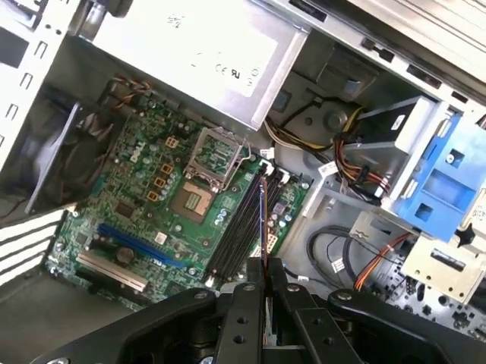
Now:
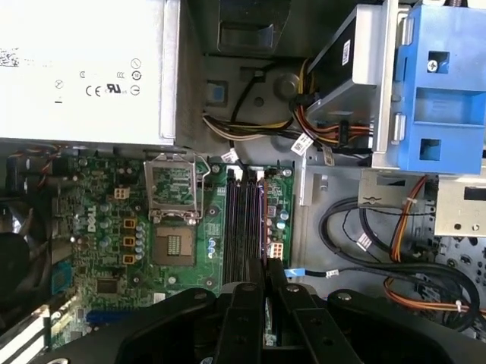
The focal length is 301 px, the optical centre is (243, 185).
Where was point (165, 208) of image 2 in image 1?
[199, 170]
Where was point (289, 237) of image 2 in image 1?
[283, 236]
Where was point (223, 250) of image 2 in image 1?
[228, 223]
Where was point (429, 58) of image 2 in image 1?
[450, 153]
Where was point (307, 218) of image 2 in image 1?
[302, 228]
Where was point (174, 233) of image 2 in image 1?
[197, 192]
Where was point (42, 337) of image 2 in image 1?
[54, 226]
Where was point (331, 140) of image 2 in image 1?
[351, 176]
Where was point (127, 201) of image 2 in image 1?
[172, 150]
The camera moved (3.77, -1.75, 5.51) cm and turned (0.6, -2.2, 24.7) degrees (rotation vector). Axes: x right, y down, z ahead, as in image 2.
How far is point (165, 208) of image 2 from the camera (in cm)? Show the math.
Match in image 1: (199, 170)
Lens distortion: small
With the camera's turn undone = (199, 170) rotated by (-0.6, 2.2, -24.7) degrees = (209, 190)
Disparity in x = 209 − 165 = 44 px
Pixels from centre = 209 − 243 = -34 px
Depth = (focal length × move right − pixels from centre × move ahead) ÷ disparity = (301 × 3.77 − (-34) × 5.51) ÷ 44 = (1134.77 − (-187.34)) ÷ 44 = 1322.11 ÷ 44 = 30.0 cm
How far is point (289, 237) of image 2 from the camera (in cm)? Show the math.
Match in image 1: (283, 236)
Lens distortion: small
With the camera's turn undone = (283, 236) rotated by (-0.6, 2.2, -24.7) degrees = (313, 215)
Disparity in x = 313 − 289 = 24 px
Pixels from centre = 313 − 243 = 70 px
Depth = (focal length × move right − pixels from centre × move ahead) ÷ disparity = (301 × 3.77 − 70 × 5.51) ÷ 24 = (1134.77 − 385.7) ÷ 24 = 749.07 ÷ 24 = 31.2 cm
